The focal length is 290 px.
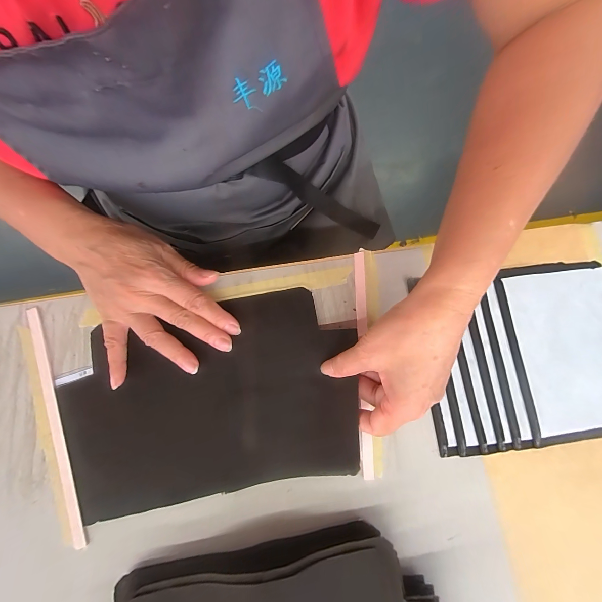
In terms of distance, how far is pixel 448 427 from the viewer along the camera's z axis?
0.903ft

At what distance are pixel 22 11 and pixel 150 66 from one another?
0.062 m

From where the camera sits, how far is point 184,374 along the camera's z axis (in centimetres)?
27.4

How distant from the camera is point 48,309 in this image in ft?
0.925

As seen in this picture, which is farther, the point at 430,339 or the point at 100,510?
the point at 100,510

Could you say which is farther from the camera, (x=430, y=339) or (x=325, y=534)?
(x=325, y=534)

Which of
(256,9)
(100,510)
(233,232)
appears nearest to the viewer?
(256,9)

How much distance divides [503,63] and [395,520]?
0.379m

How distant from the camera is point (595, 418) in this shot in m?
0.275

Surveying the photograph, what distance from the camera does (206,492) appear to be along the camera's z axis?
260 millimetres

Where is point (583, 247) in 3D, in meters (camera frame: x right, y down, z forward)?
(0.307, -0.059, 0.313)

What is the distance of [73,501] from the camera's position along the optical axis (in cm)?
25.1

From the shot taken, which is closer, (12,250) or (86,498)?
(86,498)

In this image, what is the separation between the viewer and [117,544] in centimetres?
25.2

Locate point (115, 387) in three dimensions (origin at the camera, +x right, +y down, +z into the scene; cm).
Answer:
(-16.9, 7.8, 26.2)

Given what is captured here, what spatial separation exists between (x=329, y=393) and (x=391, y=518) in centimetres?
12.5

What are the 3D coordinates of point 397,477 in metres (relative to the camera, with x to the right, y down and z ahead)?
(0.090, 0.164, 0.267)

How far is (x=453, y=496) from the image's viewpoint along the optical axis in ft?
0.872

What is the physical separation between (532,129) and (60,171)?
34.4cm

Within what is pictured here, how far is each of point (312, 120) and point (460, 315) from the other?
0.218 meters

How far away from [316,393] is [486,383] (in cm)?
16.7

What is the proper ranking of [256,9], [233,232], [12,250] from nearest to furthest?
[256,9], [233,232], [12,250]

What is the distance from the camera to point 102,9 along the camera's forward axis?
153 mm
